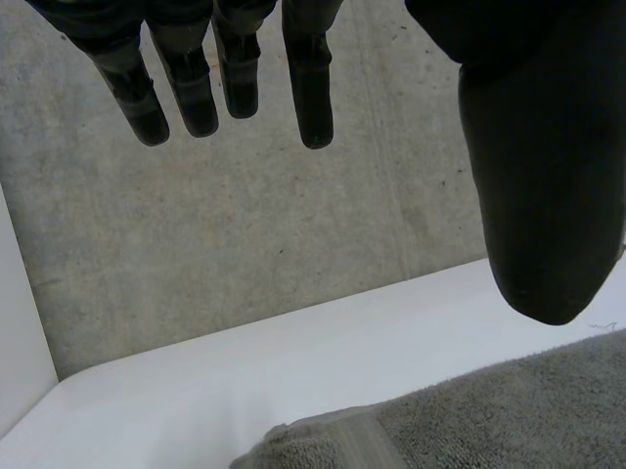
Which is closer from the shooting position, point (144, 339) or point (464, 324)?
point (464, 324)

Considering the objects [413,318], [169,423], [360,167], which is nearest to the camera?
[169,423]

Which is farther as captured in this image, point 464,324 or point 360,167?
point 360,167

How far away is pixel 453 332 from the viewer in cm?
41.6

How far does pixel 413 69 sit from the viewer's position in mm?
659

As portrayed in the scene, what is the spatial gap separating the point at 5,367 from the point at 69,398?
3.09 inches

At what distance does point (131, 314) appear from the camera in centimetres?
58.1

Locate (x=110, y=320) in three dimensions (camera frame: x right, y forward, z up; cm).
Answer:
(-30.7, 57.5, -12.6)

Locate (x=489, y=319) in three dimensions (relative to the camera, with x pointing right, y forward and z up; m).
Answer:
(0.197, 0.429, -0.092)

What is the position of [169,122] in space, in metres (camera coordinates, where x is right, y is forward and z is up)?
(-0.217, 0.575, 0.173)

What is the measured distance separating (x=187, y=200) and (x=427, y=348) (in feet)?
1.33

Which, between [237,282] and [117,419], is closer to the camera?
[117,419]

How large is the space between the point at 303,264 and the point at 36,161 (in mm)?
418

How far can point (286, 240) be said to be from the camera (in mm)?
626

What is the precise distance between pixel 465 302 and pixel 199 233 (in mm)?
398

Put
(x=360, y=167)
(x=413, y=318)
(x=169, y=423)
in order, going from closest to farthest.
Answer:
(x=169, y=423) < (x=413, y=318) < (x=360, y=167)

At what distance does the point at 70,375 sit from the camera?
0.56 m

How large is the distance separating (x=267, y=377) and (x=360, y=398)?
0.399 ft

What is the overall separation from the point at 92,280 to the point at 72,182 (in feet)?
0.48

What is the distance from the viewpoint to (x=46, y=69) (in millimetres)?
537

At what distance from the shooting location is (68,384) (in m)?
0.51

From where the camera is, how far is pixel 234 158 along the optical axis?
0.60 metres

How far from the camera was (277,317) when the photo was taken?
61.9 centimetres
